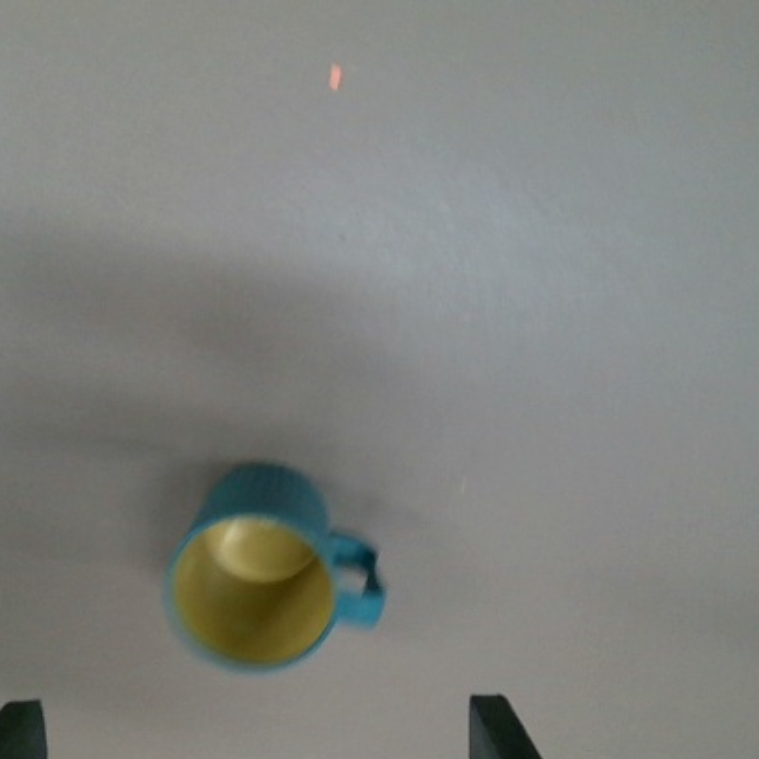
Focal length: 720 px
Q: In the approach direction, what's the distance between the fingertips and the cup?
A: Looking down the gripper's axis, the fingertips are behind the cup by 0.27 meters.
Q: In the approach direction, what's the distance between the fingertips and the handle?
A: Looking down the gripper's axis, the fingertips are behind the handle by 0.21 meters.
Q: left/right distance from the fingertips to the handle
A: The left/right gap between the gripper fingers and the handle measures 0.04 meters right.
